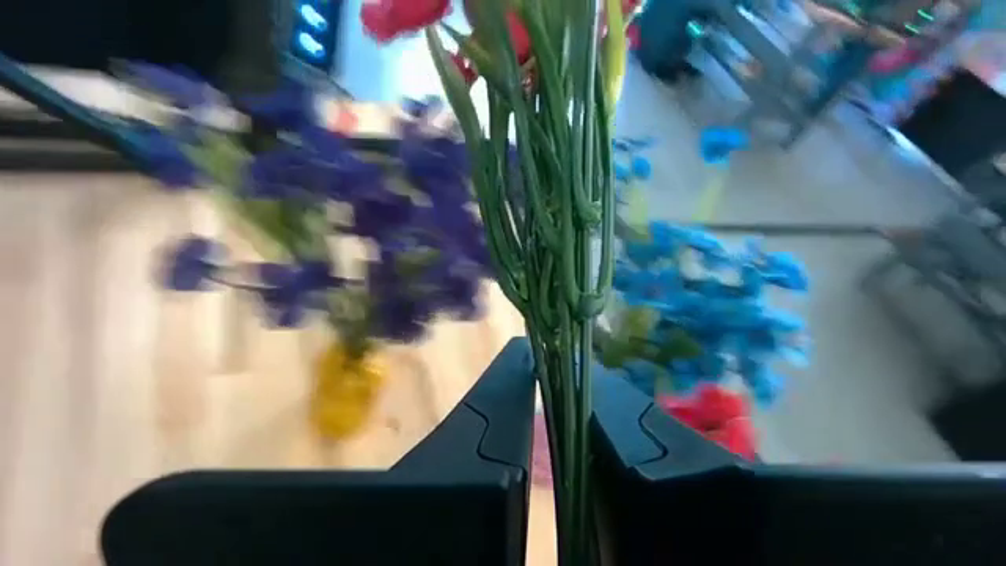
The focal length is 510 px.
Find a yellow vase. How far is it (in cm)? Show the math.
Pixel: (348, 378)
Edges: (314, 383), (373, 405)
Size in pixels = √((373 - 314)² + (405 - 383)²) = 63 px
Real size ≈ 5.6 cm
Distance = focal length × real size / size in pixels = 510 × 5.6 / 63 = 45.3 cm
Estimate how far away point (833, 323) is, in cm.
241.1
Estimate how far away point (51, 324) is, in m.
0.476
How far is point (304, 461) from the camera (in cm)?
47.9
